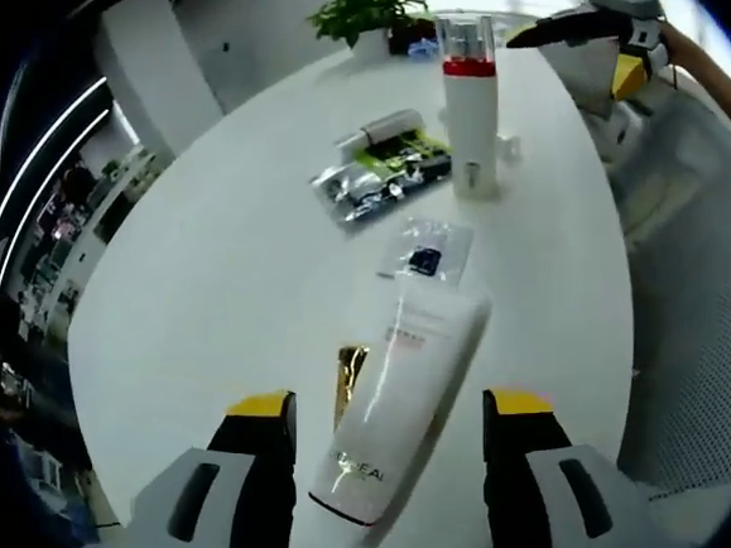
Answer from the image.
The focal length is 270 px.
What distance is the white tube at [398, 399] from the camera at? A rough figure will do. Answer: roughly 13 cm
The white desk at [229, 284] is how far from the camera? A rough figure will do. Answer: roughly 25 cm
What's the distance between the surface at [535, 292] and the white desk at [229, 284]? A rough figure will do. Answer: roughly 28 cm
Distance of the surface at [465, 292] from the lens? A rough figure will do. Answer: roughly 18 cm
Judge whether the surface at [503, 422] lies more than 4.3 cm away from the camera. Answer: yes
